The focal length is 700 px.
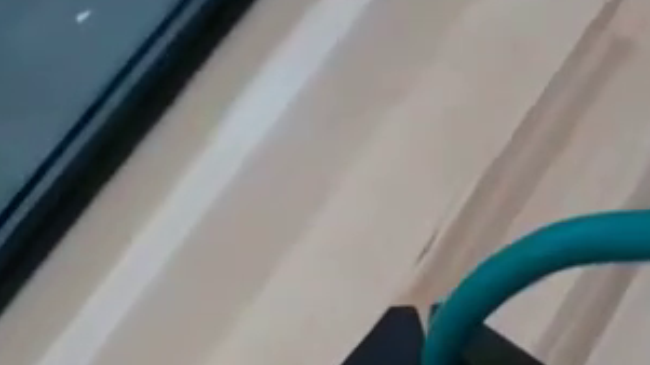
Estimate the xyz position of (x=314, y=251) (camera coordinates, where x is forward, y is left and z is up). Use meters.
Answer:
(0.242, 0.004, -0.024)

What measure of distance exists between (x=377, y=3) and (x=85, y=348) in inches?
6.97

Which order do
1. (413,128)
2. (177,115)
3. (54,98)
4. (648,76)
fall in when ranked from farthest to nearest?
(54,98) → (177,115) → (413,128) → (648,76)

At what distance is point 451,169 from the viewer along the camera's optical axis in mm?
238

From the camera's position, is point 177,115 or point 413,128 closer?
point 413,128

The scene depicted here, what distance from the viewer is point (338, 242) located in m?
0.240

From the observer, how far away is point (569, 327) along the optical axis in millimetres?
196

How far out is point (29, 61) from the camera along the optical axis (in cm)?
182.7

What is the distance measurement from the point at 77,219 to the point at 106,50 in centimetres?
152.9

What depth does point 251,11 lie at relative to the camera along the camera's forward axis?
0.316m

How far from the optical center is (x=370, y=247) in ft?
0.769

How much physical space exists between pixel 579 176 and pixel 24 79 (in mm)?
1803

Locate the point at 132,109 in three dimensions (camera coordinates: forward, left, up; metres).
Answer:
(0.296, 0.080, 0.030)

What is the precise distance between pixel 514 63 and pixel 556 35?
0.057ft

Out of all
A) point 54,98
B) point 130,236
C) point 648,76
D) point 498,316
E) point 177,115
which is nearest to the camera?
point 498,316

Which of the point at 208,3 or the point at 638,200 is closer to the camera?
the point at 638,200

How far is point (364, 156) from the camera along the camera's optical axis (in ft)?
0.834

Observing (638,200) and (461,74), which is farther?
(461,74)

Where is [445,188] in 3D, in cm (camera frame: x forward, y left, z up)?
(23.5, -4.1, -0.2)

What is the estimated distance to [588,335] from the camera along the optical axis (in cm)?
19.3

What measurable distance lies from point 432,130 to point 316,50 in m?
0.068

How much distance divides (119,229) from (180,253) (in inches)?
1.34

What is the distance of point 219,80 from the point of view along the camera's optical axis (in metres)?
0.302
